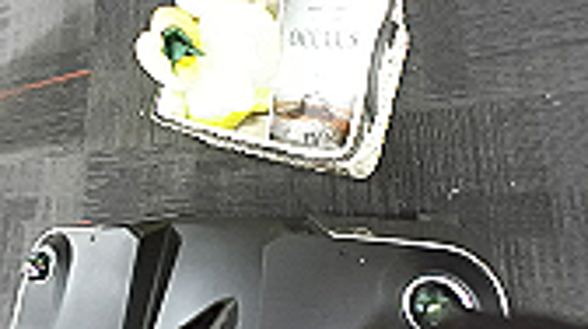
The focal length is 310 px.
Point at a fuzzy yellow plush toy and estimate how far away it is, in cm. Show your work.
Location: (208, 50)
Edges: (141, 64), (274, 64)
Apparent span = 274 - 141 = 133 px
Physical span ~ 21.8 cm
Depth = focal length * physical span / apparent span = 310 * 21.8 / 133 = 50.8 cm
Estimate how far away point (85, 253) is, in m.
0.448
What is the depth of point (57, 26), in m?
1.007
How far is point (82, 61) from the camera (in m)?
0.936
